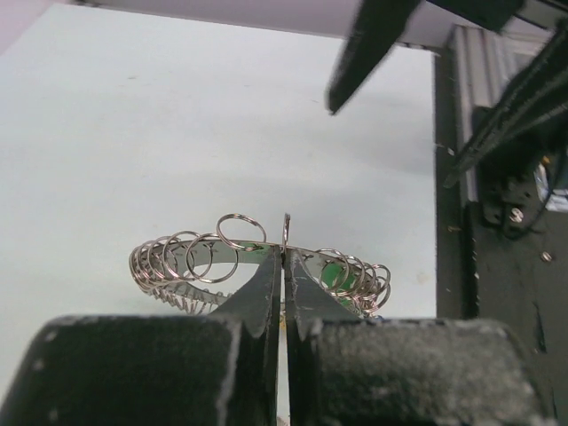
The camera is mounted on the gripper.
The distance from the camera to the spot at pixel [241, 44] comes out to five hundred eighty-eight millimetres.
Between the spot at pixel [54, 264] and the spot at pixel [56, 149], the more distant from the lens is the spot at pixel [56, 149].
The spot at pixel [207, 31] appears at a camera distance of six hundred seven millimetres.
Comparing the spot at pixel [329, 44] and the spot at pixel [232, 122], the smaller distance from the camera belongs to the spot at pixel [232, 122].
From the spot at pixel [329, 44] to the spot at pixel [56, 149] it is four hundred fifty-three millimetres.
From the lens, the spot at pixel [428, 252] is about three hundred ninety-two millimetres away.
